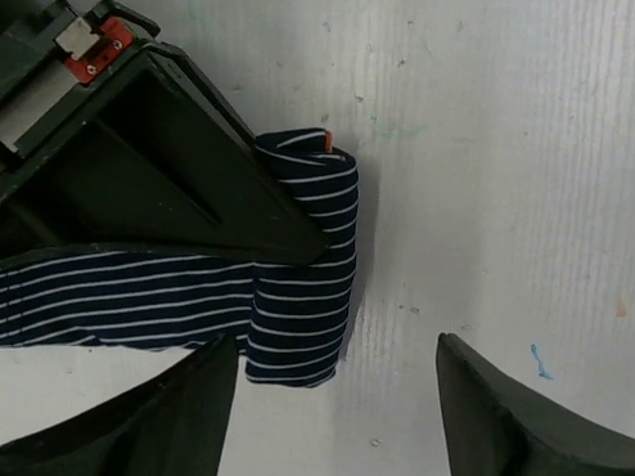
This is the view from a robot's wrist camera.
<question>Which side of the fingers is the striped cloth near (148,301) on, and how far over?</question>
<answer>Something like 8.6 centimeters to the left.</answer>
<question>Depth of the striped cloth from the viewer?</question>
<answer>Roughly 21.6 centimeters from the viewpoint.</answer>
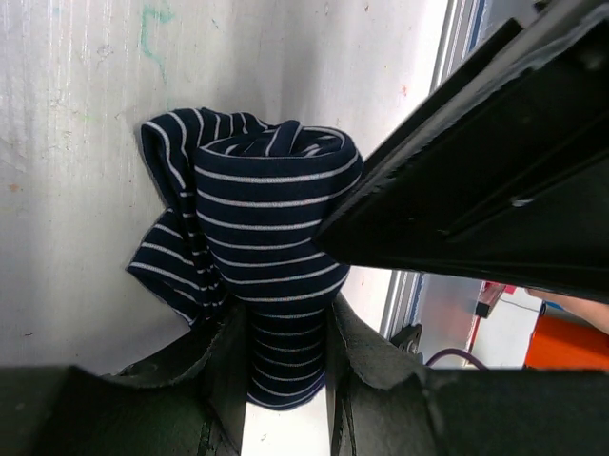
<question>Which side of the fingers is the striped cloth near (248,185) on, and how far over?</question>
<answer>Something like 0.9 centimeters to the left.</answer>
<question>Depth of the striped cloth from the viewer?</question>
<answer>Roughly 10.3 centimeters from the viewpoint.</answer>
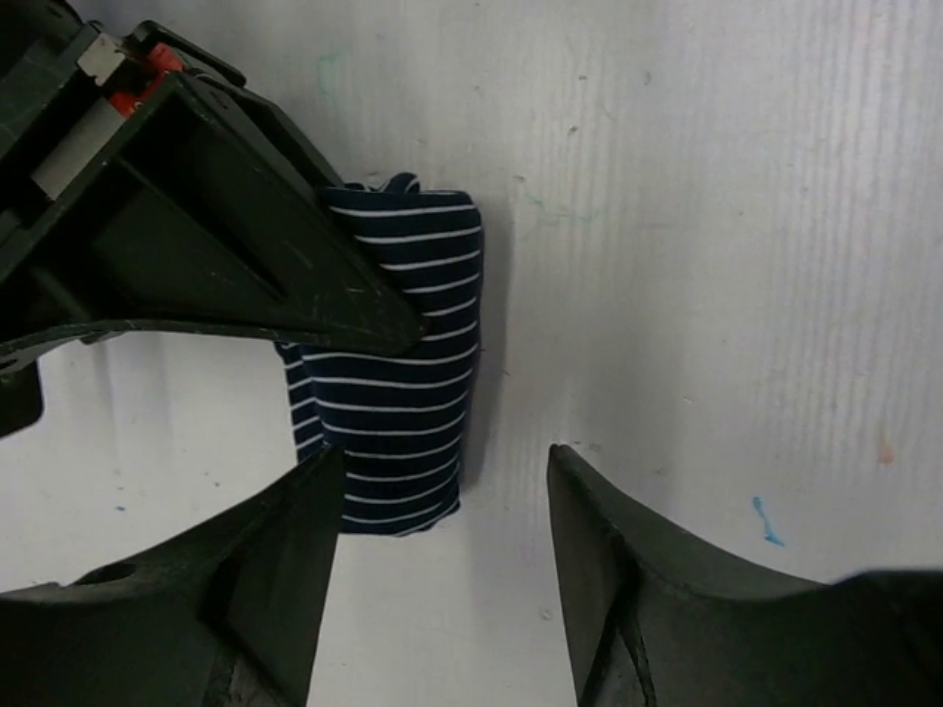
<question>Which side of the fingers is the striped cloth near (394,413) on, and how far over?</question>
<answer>Something like 1.6 centimeters to the left.</answer>
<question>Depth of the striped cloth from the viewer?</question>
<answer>Roughly 16.3 centimeters from the viewpoint.</answer>
